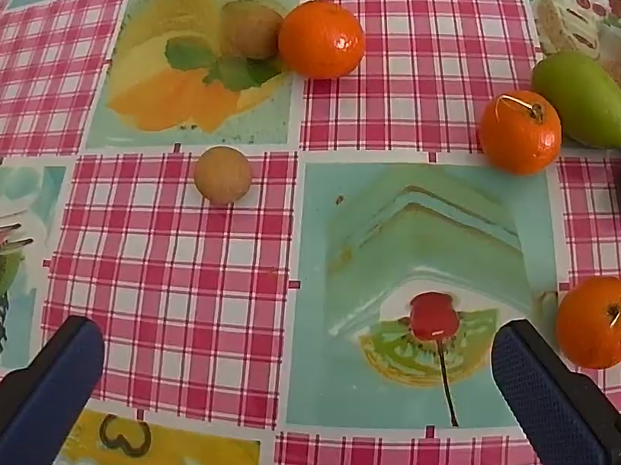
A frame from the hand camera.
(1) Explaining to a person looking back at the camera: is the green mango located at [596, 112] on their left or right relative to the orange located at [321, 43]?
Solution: Left.
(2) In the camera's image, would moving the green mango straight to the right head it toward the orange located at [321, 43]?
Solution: No.
